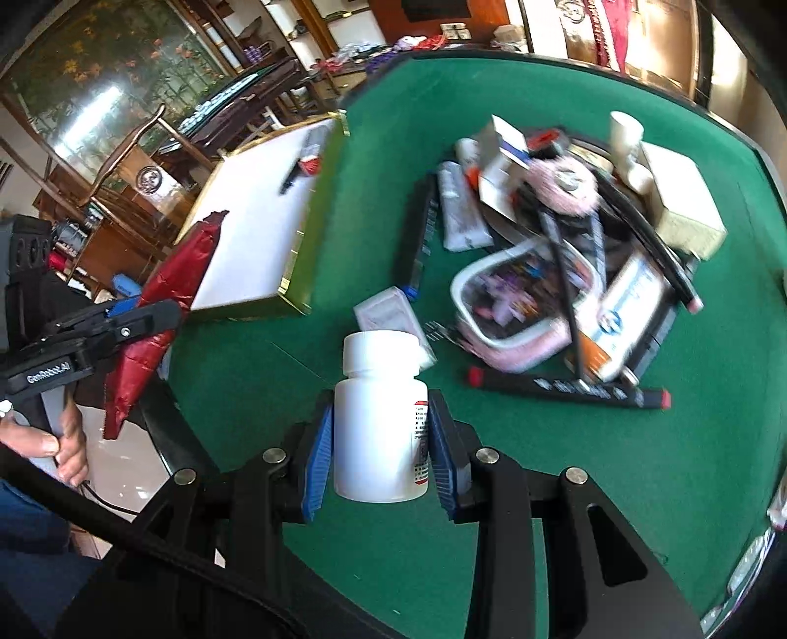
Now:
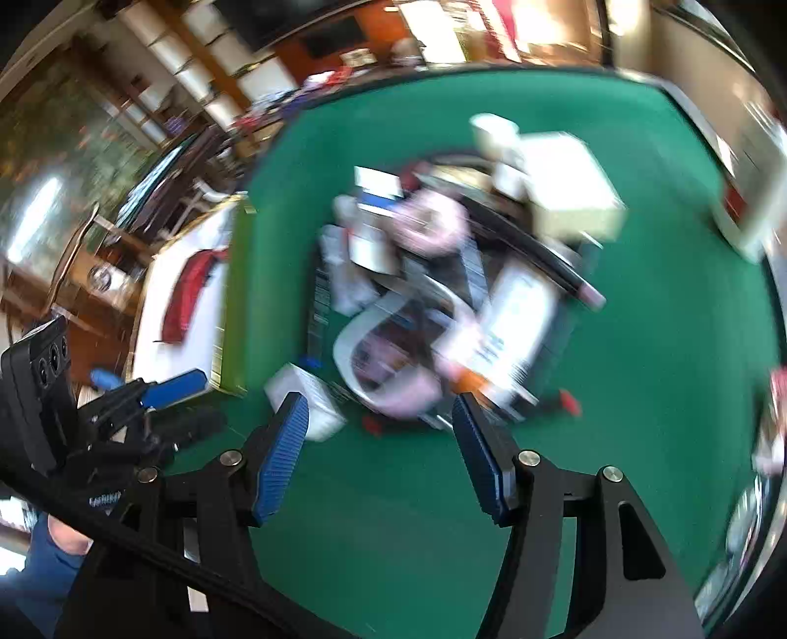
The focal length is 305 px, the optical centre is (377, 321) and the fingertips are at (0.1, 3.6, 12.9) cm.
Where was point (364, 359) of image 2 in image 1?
[483, 298]
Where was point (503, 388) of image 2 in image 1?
[613, 361]
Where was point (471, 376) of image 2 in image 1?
[590, 344]
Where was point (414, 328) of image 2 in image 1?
[543, 276]
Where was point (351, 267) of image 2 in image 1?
[471, 207]
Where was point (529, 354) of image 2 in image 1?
[638, 338]
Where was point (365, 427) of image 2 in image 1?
[458, 371]
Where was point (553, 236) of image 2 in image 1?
[663, 237]
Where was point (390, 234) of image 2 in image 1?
[516, 186]
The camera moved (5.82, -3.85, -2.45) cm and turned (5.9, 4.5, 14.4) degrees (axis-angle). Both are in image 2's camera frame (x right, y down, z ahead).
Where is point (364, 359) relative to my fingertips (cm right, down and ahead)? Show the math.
Same point in image 1: (483, 298)
Lens distortion: small
Without the rotation = (483, 298) rotated by (-5.9, -4.5, -14.4) degrees = (452, 307)
Shift in x = 452 − 364 = 88 px
Pixels from centre = 452 − 377 = 75 px
Depth = (focal length × move right − pixels from centre × move ahead) ÷ shift = (305 × 5.82 − 75 × (-2.45)) ÷ 88 = (1775.1 − (-183.75)) ÷ 88 = 1958.85 ÷ 88 = 22.3 cm
Right of the camera = (x − centre x) × depth ÷ focal length = (364 − 377) × 22.3 ÷ 305 = -1.0 cm
Down from the camera = (y − centre y) × depth ÷ focal length = (359 − 321) × 22.3 ÷ 305 = 2.8 cm
From the fingertips = (right, down, depth) − fingertips = (-1.0, 2.8, 22.3) − (0.1, 3.6, 12.9) = (-1.1, -0.8, 9.4) cm
Between the fingers? no
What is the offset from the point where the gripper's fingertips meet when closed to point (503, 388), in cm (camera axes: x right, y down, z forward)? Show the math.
Same point in image 1: (613, 361)
Lens distortion: too large to triangulate
Depth by eye ≈ 18.6 cm
Right of the camera ≈ 8.3 cm
Down from the camera ≈ 4.4 cm
From the fingertips = (right, down, depth) − fingertips = (8.3, 4.4, 18.6) − (0.1, 3.6, 12.9) = (8.2, 0.8, 5.7) cm
Between the fingers? no
